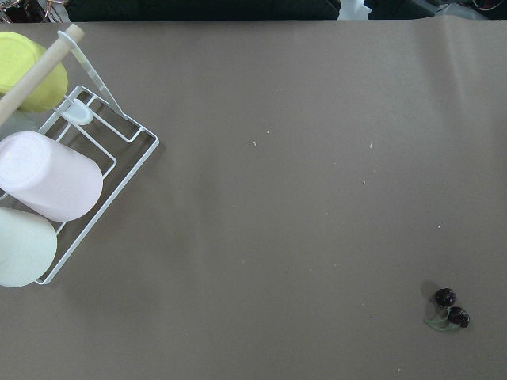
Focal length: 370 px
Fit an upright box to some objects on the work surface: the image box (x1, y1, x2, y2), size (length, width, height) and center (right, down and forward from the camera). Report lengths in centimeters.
dark cherry: [434, 288, 456, 308], [2.2, 2.1, 1.7], [24.3, 13.8, 47.0] cm

